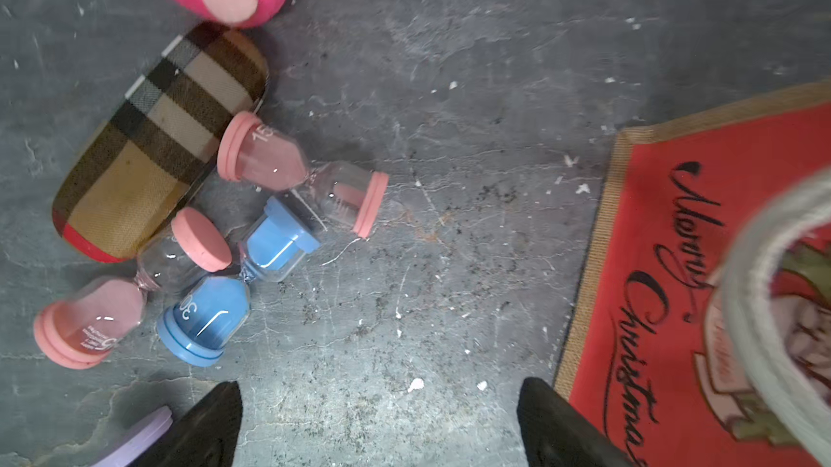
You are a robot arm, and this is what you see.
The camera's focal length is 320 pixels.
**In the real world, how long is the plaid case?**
~160 millimetres

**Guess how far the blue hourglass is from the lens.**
~201 millimetres

